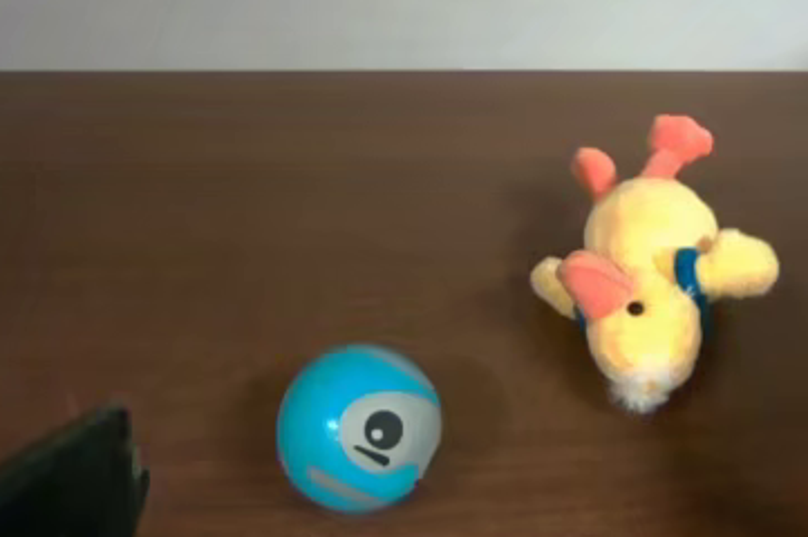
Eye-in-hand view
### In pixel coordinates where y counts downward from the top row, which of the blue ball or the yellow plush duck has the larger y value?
the blue ball

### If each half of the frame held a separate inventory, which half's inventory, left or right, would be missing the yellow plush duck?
left

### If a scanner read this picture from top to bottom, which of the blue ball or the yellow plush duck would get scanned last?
the blue ball

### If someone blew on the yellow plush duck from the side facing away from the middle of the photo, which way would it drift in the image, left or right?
left

